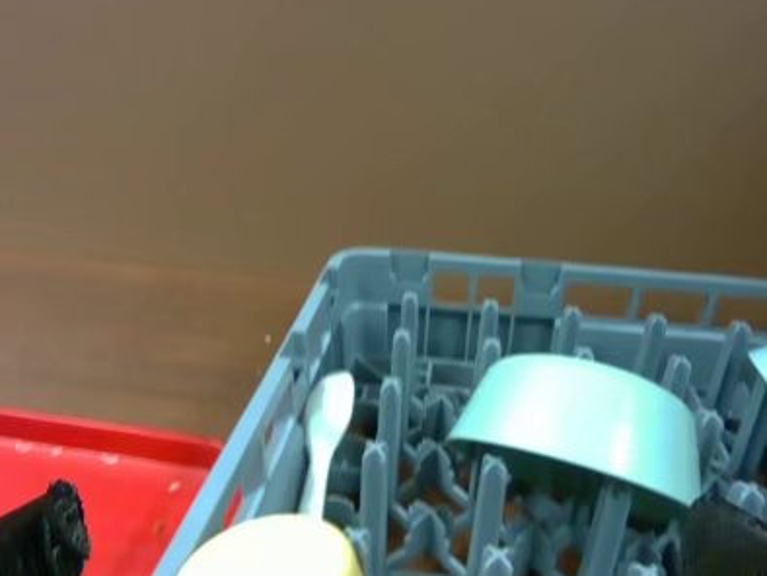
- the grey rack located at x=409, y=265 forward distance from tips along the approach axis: 14.0 in.
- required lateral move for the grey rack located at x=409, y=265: Right.
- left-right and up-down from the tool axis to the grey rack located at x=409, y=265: 0.6 in to the right, 4.0 in down.
